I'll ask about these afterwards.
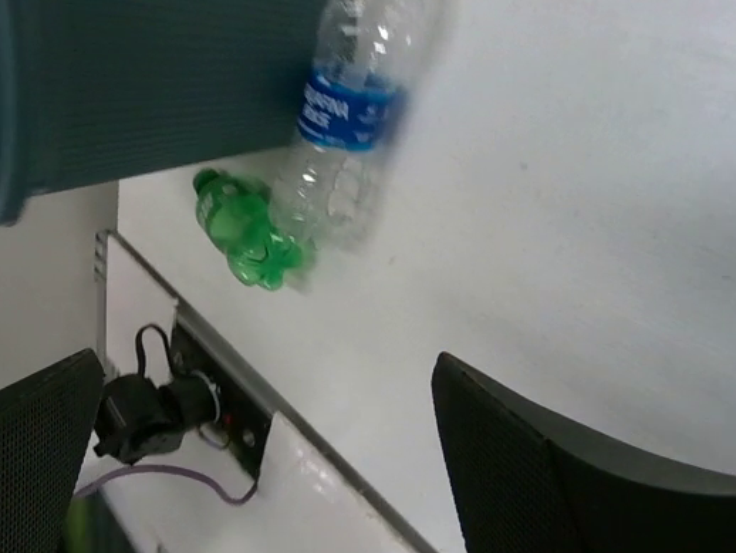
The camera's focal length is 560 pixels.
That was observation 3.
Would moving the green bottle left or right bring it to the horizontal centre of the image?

right

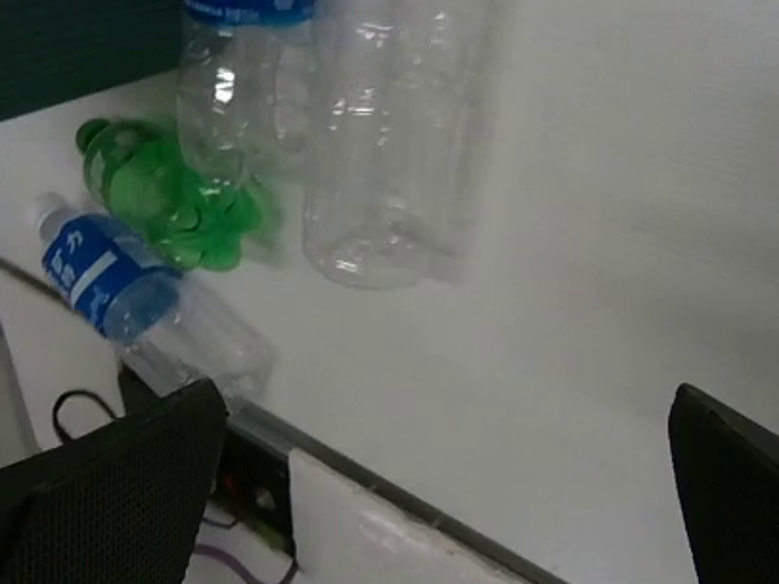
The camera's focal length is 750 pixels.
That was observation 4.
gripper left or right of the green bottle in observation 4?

right

